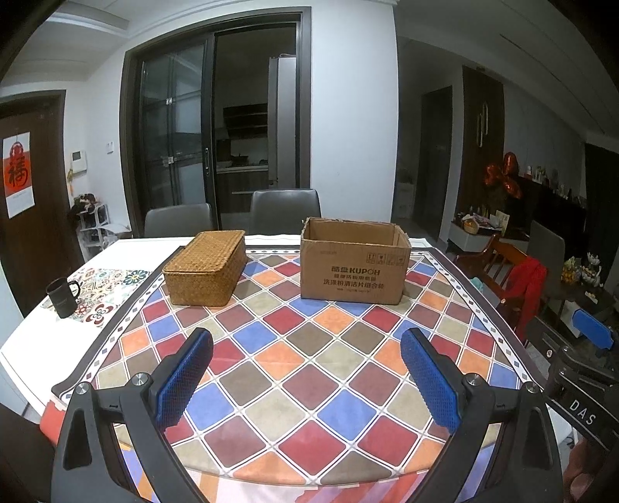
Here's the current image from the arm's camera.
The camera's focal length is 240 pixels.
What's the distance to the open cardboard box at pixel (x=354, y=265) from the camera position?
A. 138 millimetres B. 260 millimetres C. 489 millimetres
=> C
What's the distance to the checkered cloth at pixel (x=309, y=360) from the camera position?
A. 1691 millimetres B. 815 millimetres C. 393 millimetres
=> C
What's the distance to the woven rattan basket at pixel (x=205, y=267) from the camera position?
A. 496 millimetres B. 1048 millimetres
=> A
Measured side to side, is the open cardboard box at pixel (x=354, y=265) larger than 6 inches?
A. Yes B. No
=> A
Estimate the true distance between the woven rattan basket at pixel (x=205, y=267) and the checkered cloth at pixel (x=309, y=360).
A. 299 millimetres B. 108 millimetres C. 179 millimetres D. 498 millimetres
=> A
